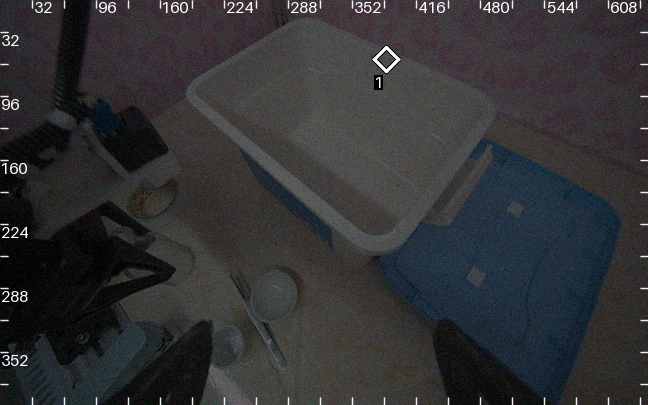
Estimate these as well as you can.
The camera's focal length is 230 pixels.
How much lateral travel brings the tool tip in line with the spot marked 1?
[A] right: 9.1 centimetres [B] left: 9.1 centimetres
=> [A] right: 9.1 centimetres
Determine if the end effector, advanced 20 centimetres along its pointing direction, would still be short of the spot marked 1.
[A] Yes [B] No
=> [A] Yes
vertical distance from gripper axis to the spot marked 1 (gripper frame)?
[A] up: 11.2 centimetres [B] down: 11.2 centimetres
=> [A] up: 11.2 centimetres
